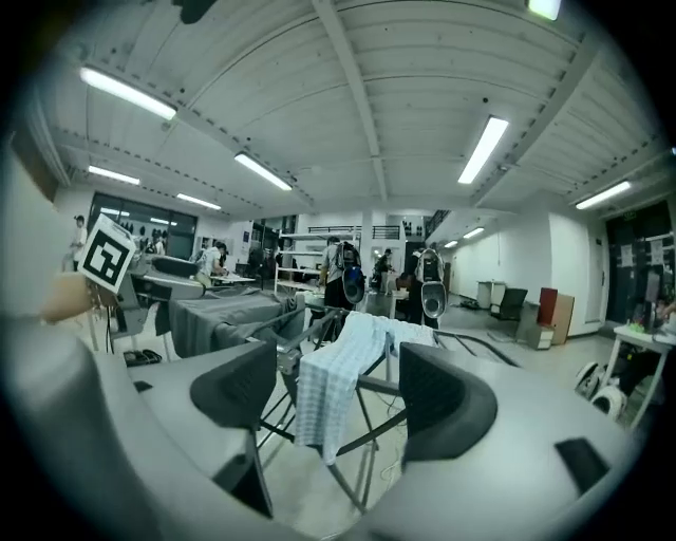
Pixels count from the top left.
**Question:** Tell me the distance between the camera and the spot at (361, 165). Tell me briefly.
**Answer:** Approximately 2.48 m.

**Question:** Tell me the distance between the camera and the spot at (329, 160). Tell me briefly.
**Answer:** Approximately 2.40 m.

**Question:** Tell me the distance between the camera and the spot at (330, 193). Tell me briefly.
**Answer:** Approximately 3.69 m.

**Question:** Tell me the distance between the camera and the spot at (307, 315). Tell me briefly.
**Answer:** Approximately 2.24 m.

**Question:** Tell me the distance between the camera and the spot at (387, 157). Tell me briefly.
**Answer:** Approximately 1.99 m.

